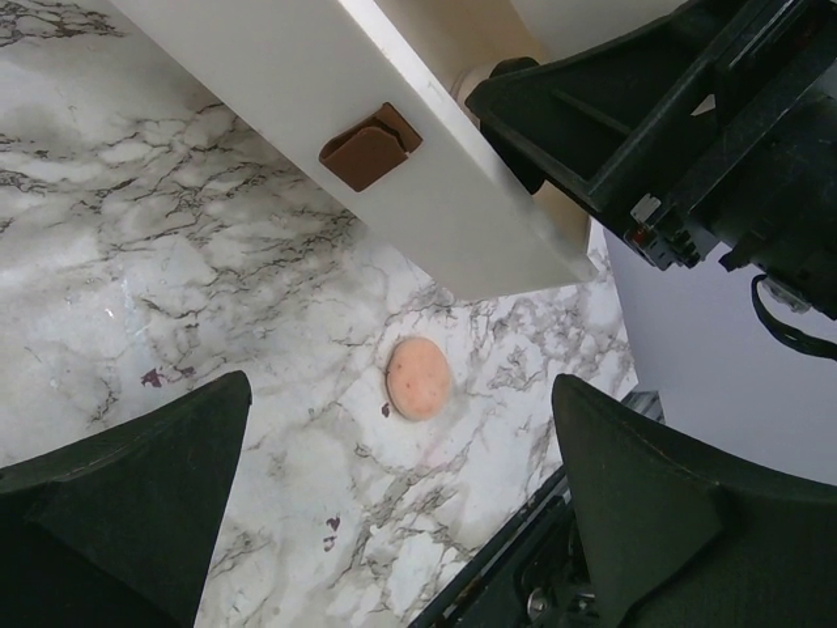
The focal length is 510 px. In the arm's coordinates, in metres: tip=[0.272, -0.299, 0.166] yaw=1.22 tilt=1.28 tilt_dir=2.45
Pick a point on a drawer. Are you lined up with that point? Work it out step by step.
Drawer: at (304, 68)
Going straight down, the gripper lands at: (177, 411)
Error right in the picture: about -0.022 m (measured in the arm's xy plane; from this camera angle, the point appears right of the landing spot)
Error up in the picture: about 0.110 m
Picture right, in the arm's axes = (cos(yaw), sin(yaw)) = (cos(1.22), sin(1.22)) = (0.344, 0.939)
Picture up, in the arm's axes = (-sin(yaw), cos(yaw)) = (-0.939, 0.344)
Move = error right * picture right + error up * picture up = -0.022 * (0.344, 0.939) + 0.110 * (-0.939, 0.344) = (-0.111, 0.017) m
Target = tip + move = (0.272, -0.299) + (-0.111, 0.017) = (0.161, -0.282) m
Distance to move = sqrt((-0.111)^2 + 0.017^2) = 0.112 m
Lined up (within 0.02 m)? 0.112 >= 0.02, so no
